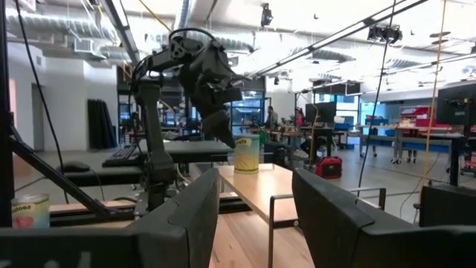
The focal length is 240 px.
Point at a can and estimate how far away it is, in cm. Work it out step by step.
Position in the image: (247, 142)
Edge pixels: (235, 154), (259, 154)
Apparent size = 259 - 235 = 24 px
Real size ≈ 6.3 cm
Distance = focal length · real size / apparent size = 240 · 6.3 / 24 = 63.0 cm
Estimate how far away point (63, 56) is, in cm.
464.5
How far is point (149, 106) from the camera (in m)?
0.701
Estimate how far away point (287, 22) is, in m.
4.215
